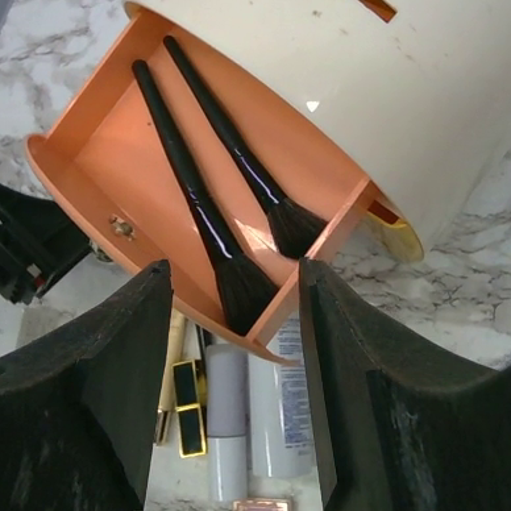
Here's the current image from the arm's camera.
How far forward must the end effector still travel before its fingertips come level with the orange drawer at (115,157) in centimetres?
About 15.8 cm
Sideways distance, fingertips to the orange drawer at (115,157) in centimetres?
8.4 cm to the left
